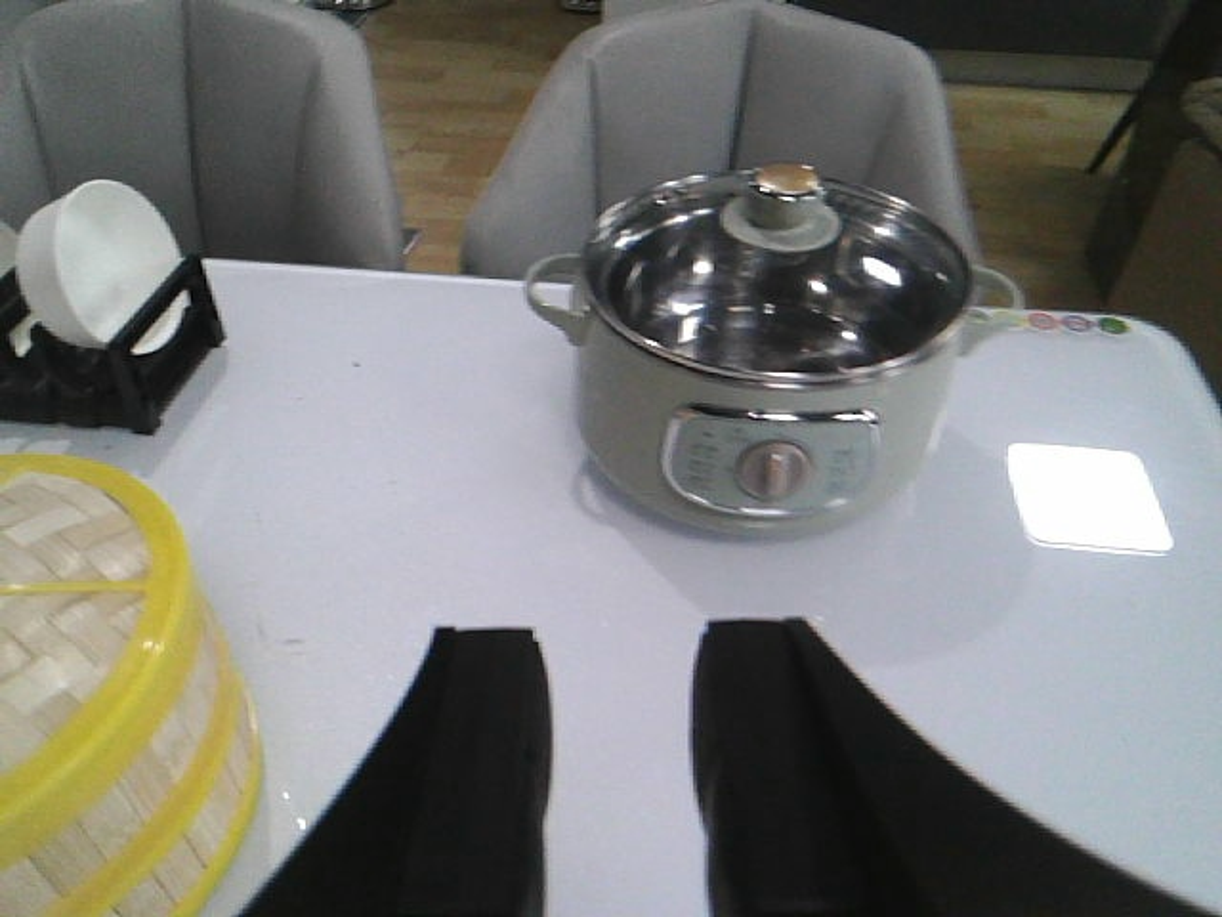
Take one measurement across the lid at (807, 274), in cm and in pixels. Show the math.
True size ~ 23.5 cm
Edges: (585, 257), (969, 287)
Apparent size = sqrt((969 - 585)**2 + (287 - 257)**2) = 385 px
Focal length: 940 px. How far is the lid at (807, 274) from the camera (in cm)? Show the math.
Distance = focal length * true size / apparent size = 940 * 23.5 / 385 = 57.4 cm
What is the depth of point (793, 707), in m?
0.097
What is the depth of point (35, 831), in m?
0.334
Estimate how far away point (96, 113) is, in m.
0.929
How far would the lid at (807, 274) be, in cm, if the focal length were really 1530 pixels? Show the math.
Distance = focal length * true size / apparent size = 1530 * 23.5 / 385 = 93.4 cm
